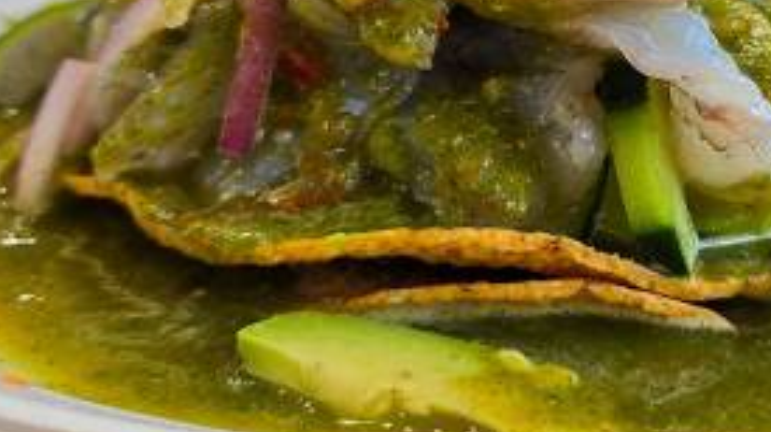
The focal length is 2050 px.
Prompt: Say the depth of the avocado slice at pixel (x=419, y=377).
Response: The camera is 282 mm from the avocado slice at pixel (x=419, y=377).

